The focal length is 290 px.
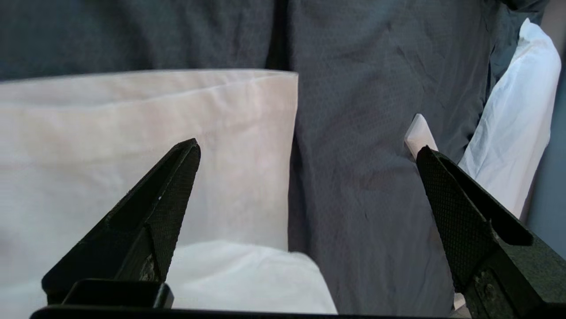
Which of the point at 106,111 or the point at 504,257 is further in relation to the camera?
the point at 106,111

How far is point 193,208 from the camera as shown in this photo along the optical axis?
18.1cm

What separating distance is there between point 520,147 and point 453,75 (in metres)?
0.310

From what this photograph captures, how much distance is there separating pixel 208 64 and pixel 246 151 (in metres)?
0.062

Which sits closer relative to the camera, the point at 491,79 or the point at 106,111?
the point at 106,111

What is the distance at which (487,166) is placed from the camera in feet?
2.074

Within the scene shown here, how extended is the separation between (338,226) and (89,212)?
25.1 centimetres

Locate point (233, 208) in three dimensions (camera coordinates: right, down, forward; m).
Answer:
(-0.035, 0.035, 0.206)

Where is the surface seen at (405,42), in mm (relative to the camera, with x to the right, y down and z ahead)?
(165, -157, 386)

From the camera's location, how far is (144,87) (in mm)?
152

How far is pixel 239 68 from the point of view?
192 mm

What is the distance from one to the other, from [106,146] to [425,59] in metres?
0.456

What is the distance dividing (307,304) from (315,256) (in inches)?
2.76

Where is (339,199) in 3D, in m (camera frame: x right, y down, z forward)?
(0.064, 0.044, 0.322)

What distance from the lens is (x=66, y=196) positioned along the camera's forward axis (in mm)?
138

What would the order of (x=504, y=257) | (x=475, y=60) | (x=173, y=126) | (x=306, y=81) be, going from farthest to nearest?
(x=475, y=60), (x=306, y=81), (x=173, y=126), (x=504, y=257)

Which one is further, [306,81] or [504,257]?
[306,81]

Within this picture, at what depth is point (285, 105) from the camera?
216 millimetres

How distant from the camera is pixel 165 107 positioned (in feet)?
0.526

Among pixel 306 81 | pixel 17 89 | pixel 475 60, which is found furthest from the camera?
pixel 475 60

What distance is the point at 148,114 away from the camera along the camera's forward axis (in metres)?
0.155

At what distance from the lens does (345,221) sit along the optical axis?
1.110ft

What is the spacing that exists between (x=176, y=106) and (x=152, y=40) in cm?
3.6
